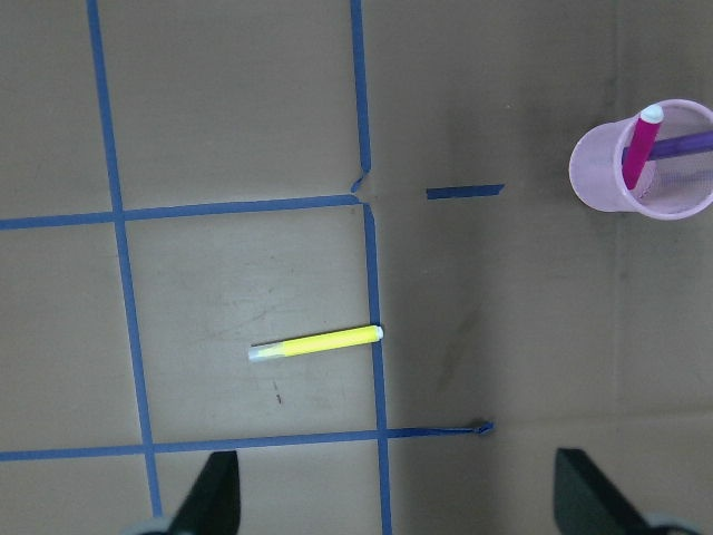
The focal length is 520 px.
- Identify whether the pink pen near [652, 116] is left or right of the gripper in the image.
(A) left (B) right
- (B) right
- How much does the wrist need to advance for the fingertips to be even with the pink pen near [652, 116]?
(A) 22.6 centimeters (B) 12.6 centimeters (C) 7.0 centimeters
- (A) 22.6 centimeters
